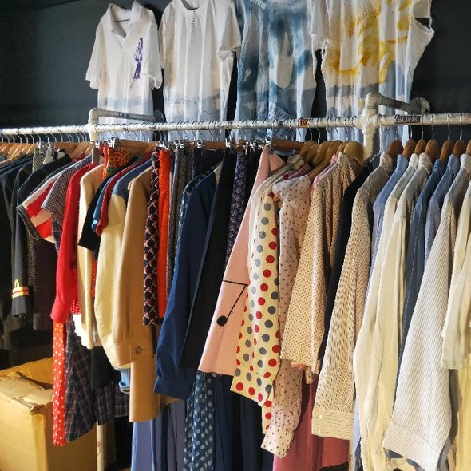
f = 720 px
What is the length of the red garment seen at (163,229) at its widest or tallest, whichever is longer?
[A] 1.7 ft [B] 3.4 ft [C] 7.0 ft [D] 14.2 ft
A
What is the length of the pink garment seen at (235,287) at its widest or tallest, whichever is longer?
[A] 2.1 ft [B] 4.4 ft
A
If I drew a straight line from the black garment seen at (211,267) to the pink garment seen at (235,287), how long would it be?
[A] 0.6 ft [B] 0.1 ft [C] 0.2 ft [D] 0.3 ft
D
how far away is the pink garment seen at (235,287) from the camera in this shot
[A] 3.5 ft [B] 1.0 ft [C] 6.5 ft [D] 1.9 ft
C
